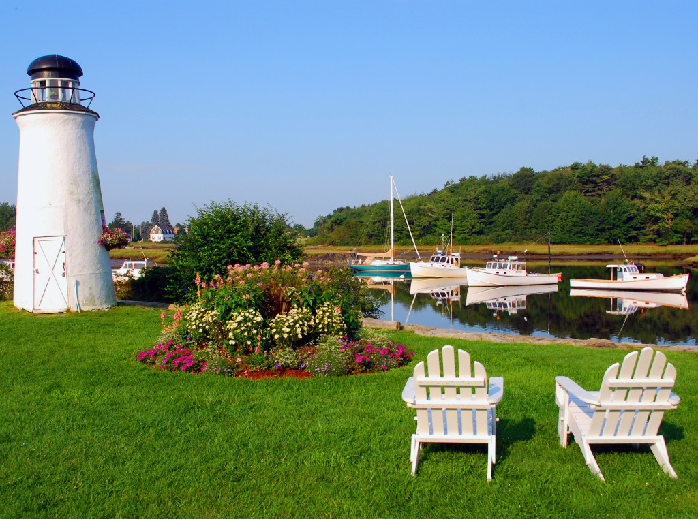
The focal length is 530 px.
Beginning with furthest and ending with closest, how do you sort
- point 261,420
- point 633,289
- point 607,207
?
point 607,207 → point 633,289 → point 261,420

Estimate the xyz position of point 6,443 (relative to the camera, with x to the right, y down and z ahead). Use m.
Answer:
(-3.09, 1.67, 4.80)

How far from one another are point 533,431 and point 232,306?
189 inches

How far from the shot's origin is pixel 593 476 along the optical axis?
4121mm

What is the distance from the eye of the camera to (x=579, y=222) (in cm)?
7525

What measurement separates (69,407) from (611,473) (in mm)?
5405

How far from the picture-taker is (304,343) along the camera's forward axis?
844 centimetres

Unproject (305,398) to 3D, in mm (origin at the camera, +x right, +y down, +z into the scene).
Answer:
(-507, 1633, 6227)

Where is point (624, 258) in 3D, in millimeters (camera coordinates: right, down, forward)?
(33059, -123, 63875)

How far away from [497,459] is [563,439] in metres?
0.68

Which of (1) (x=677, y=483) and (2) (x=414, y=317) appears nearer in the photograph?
(1) (x=677, y=483)

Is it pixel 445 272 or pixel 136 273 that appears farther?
pixel 445 272

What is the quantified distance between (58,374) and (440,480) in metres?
5.70

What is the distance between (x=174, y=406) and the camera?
5.86m

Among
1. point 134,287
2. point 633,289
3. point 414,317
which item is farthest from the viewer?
point 633,289

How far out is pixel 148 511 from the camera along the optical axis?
3.71 m

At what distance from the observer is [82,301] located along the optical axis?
1399cm

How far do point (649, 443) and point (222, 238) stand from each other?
12.9m

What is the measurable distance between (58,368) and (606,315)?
23.1m

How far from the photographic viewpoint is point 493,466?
171 inches

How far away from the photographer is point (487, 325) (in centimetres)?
2167

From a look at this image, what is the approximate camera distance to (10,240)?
49.9ft

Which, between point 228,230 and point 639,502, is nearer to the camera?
point 639,502
